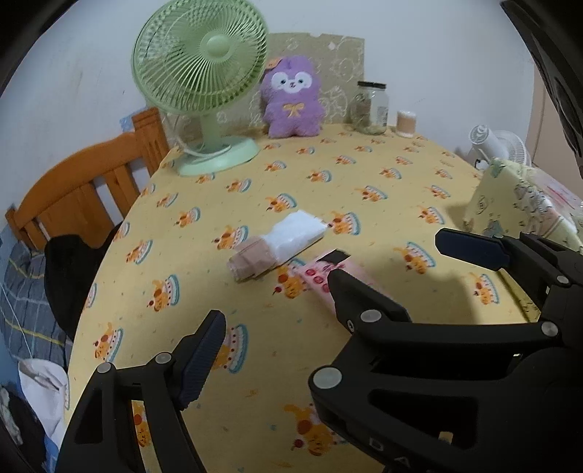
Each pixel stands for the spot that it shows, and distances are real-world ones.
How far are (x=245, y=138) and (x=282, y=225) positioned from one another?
32.8 cm

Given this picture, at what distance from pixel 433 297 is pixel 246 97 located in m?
0.580

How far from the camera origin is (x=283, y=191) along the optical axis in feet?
0.932

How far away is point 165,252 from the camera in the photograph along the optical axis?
0.215m

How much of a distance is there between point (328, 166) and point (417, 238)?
7.47 inches

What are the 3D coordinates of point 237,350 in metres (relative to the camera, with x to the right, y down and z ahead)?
(-0.039, 0.066, 0.141)

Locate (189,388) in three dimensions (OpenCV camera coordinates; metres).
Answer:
(-0.037, 0.048, 0.064)

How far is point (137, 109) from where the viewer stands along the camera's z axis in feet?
1.270

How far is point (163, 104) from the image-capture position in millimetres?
214

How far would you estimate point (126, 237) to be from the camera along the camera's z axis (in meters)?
0.240

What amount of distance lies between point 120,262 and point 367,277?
0.266 m

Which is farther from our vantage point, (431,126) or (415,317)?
(431,126)

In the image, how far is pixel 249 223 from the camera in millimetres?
240

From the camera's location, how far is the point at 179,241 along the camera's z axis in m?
0.225

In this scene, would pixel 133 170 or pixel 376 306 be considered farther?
pixel 133 170

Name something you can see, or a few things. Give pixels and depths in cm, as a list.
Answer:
- pink pack (317, 279): 17.1 cm
- tissue pack (281, 244): 18.7 cm

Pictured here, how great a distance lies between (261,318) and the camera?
0.159 metres

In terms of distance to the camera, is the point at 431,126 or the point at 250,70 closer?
the point at 250,70
